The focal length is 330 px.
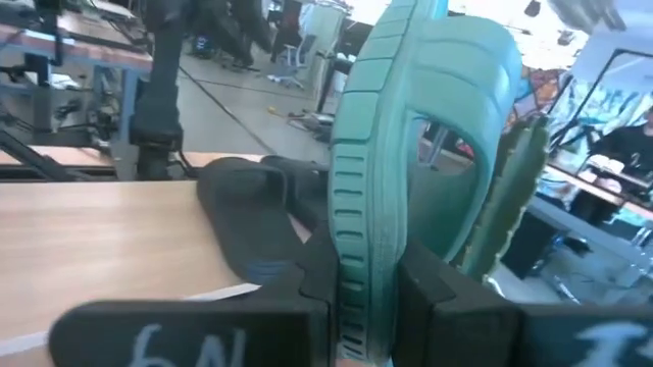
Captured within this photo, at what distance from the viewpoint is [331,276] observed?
0.225 feet

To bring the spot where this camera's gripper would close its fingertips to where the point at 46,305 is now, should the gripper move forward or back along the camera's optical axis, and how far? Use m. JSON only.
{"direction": "forward", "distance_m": 0.140}

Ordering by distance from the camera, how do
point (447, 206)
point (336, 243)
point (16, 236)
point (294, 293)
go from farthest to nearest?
point (16, 236), point (447, 206), point (336, 243), point (294, 293)

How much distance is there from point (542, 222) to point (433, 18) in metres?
2.871

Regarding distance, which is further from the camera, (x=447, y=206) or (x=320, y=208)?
(x=320, y=208)

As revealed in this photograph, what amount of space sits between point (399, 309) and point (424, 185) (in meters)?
0.071

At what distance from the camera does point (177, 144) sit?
59.0cm

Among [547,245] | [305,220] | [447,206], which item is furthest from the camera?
[547,245]

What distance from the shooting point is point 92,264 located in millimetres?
293

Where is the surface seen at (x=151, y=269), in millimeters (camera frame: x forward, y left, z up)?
(303, 161, -79)

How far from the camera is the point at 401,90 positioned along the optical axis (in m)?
0.086

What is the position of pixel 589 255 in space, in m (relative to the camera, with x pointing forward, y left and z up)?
(2.713, -2.175, -0.589)

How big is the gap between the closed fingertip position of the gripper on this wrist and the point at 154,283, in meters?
0.250

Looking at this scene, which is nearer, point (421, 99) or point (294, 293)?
point (294, 293)

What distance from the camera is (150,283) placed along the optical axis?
0.288m

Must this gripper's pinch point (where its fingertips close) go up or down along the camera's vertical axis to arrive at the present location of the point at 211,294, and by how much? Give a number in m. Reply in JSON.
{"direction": "down", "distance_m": 0.078}

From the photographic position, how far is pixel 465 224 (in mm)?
123

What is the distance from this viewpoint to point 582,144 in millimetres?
2902

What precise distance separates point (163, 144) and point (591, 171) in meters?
3.433

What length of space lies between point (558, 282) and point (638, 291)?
57.7 centimetres

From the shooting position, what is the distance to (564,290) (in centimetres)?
252.4

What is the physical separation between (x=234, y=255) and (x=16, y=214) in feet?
0.696

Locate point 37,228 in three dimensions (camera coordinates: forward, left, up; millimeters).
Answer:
(313, 276, -43)

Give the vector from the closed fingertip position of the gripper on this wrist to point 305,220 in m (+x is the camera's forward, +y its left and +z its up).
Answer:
(0.323, 0.038, -0.029)

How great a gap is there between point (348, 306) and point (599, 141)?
143.45 inches

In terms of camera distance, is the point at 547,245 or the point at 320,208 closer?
the point at 320,208

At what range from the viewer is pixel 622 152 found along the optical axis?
2.726 meters
